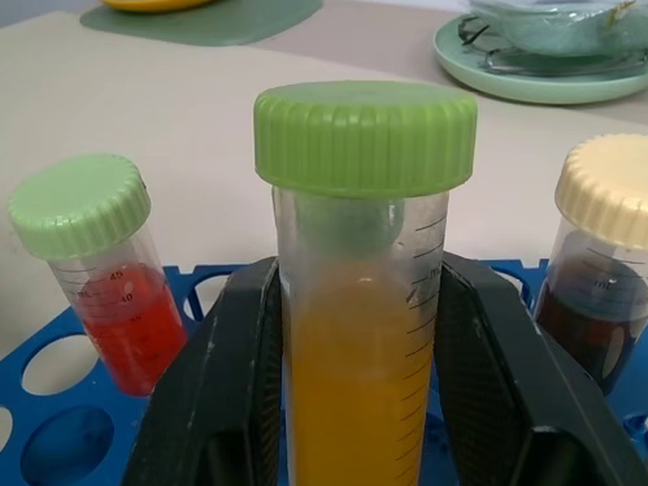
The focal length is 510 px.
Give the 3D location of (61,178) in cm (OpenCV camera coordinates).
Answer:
(-7.0, -1.7, 13.4)

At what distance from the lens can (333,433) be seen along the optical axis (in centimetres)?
8.9

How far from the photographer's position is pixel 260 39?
572mm

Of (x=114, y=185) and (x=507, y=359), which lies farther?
(x=114, y=185)

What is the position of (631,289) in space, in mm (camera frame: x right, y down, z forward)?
(78, 12, 133)

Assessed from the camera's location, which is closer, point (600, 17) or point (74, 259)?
point (74, 259)

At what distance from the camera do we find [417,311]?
0.081 m

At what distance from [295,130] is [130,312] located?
0.102 m

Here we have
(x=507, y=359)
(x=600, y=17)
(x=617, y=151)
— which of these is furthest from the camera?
(x=600, y=17)

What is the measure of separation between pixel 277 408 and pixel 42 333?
0.152 metres

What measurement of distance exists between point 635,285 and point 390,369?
3.31 inches

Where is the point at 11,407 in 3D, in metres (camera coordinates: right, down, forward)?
(-0.103, 0.054, 0.166)

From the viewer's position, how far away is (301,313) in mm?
83

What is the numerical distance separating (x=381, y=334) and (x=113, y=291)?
90mm

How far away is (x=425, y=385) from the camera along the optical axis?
0.090m

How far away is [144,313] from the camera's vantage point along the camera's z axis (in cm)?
15.0

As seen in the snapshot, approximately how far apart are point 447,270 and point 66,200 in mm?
95

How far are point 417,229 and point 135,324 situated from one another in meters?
0.106

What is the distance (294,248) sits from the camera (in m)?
0.079

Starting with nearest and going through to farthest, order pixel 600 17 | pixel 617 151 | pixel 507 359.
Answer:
pixel 507 359 → pixel 617 151 → pixel 600 17

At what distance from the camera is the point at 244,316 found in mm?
73

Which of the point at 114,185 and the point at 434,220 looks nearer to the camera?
the point at 434,220

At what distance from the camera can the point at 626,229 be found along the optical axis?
0.118m
